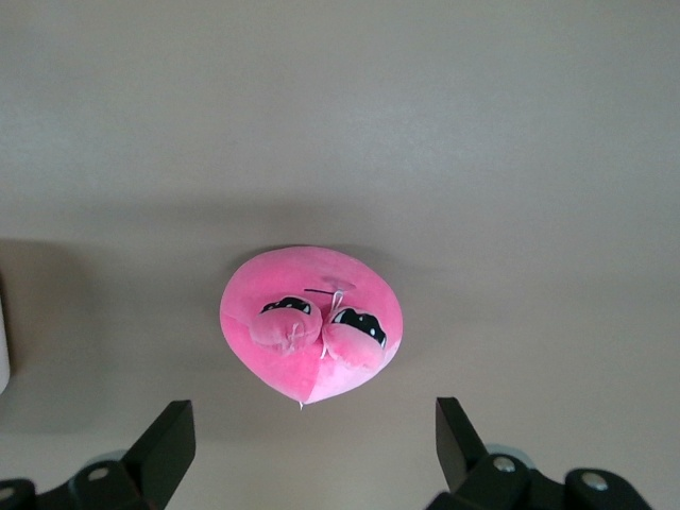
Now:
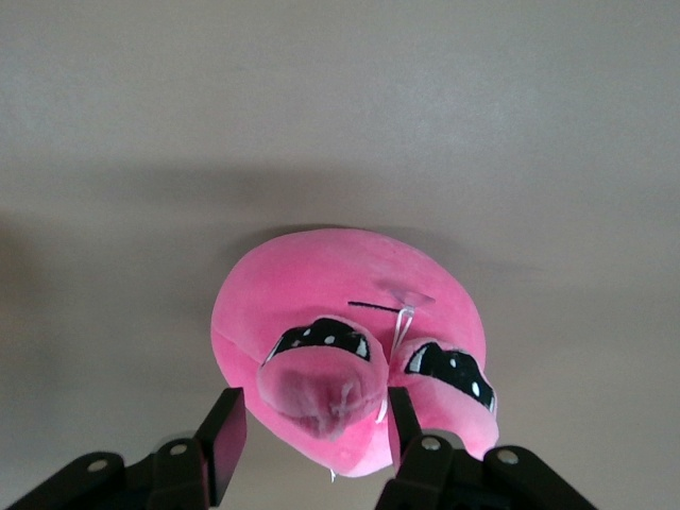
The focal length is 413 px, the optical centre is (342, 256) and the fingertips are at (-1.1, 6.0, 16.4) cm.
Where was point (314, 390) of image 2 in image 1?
[279, 329]
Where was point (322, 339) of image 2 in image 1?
[285, 305]
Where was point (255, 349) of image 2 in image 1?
[248, 319]
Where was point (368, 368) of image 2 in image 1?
[308, 317]
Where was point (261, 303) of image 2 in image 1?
[252, 292]
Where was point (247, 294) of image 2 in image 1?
[242, 288]
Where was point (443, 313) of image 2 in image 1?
[365, 296]
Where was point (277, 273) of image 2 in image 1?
[261, 274]
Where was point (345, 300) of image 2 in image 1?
[302, 288]
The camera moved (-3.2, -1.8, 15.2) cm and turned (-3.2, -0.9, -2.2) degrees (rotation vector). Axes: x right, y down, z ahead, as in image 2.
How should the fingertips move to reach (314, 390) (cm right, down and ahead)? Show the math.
Match in image 1: (279, 329)
Lens distortion: small
Corrected for the turn = (279, 329) rotated by (3.2, 0.9, 2.2) degrees = (284, 303)
Parallax in y = 303 - 390 = -87 px
Pixels from centre = 303 - 256 = 47 px
Depth = (focal length · move down - pixels from centre · move ahead) / parallax = (413 · (-1.8) - 47 · 15.2) / (-87) = (-743.4 - 714.4) / (-87) = -1457.8 / (-87) = 16.8 cm
Right of the camera = (x - centre x) · depth / focal length = (314 - 342) · 16.8 / 413 = -1.1 cm
Down from the camera = (y - centre y) · depth / focal length = (390 - 256) · 16.8 / 413 = 5.5 cm
From the fingertips = (right, down, depth) - fingertips = (-1.1, 5.5, 16.8) - (-1.1, 6.0, 16.4) = (0.0, -0.5, 0.4) cm
Between the fingers? yes
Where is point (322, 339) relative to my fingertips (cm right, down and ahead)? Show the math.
Match in image 1: (285, 305)
Lens distortion: small
Corrected for the turn = (285, 305) rotated by (3.2, 0.9, 2.2) degrees = (290, 280)
Parallax in y = 280 - 339 = -59 px
Pixels from centre = 280 - 256 = 24 px
Depth = (focal length · move down - pixels from centre · move ahead) / parallax = (413 · (-1.8) - 24 · 15.2) / (-59) = (-743.4 - 364.8) / (-59) = -1108.2 / (-59) = 18.8 cm
Right of the camera = (x - centre x) · depth / focal length = (322 - 342) · 18.8 / 413 = -0.9 cm
Down from the camera = (y - centre y) · depth / focal length = (339 - 256) · 18.8 / 413 = 3.8 cm
From the fingertips = (right, down, depth) - fingertips = (-0.9, 3.8, 18.8) - (-1.1, 6.0, 16.4) = (0.2, -2.2, 2.4) cm
Between the fingers? no
